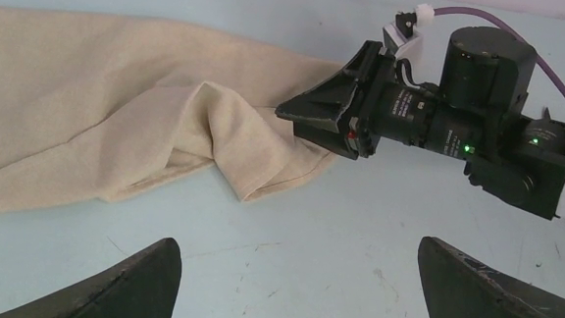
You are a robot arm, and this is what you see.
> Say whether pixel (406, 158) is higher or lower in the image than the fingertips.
Higher
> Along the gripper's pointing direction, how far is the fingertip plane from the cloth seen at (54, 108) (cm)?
24.8 cm
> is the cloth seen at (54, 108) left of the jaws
Yes
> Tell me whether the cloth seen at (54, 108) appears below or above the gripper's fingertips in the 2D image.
Above
